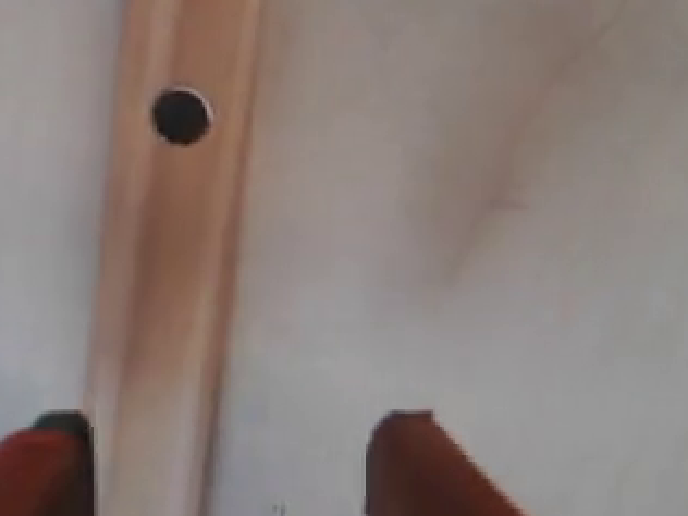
the point at <641, 443> vs the holed stick at <177, 255> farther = the point at <641, 443>
the cream tabletop at <667, 57> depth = 0.16 m
sensor-to-point at <525, 48> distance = 0.15 m
distance the point at <72, 81> to the cream tabletop at <667, 57> = 0.08 m
sensor-to-point at <72, 81> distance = 0.14 m
the holed stick at <177, 255> → the point at <392, 227> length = 0.03 m
camera depth of the point at <392, 227> = 0.15 m
the point at <166, 323> camera distance = 0.15 m
